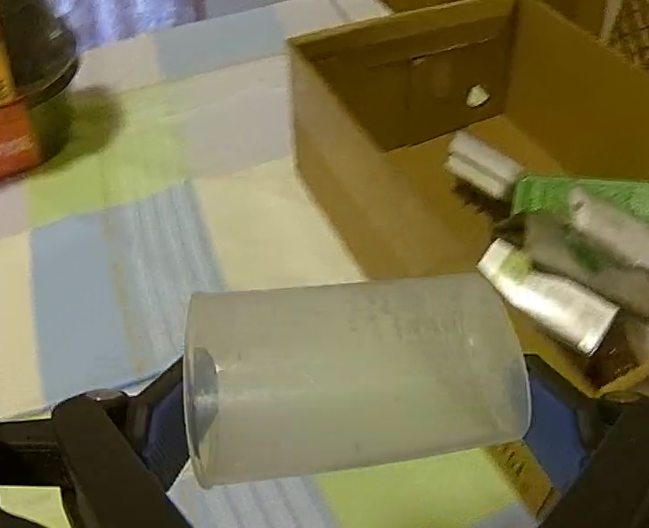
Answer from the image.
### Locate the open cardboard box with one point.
(344, 161)

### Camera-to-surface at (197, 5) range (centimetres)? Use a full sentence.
The estimated depth of the surface at (197, 5) from the camera is 157.6 centimetres.

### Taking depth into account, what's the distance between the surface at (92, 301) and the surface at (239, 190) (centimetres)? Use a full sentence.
The distance from the surface at (92, 301) to the surface at (239, 190) is 15.3 centimetres.

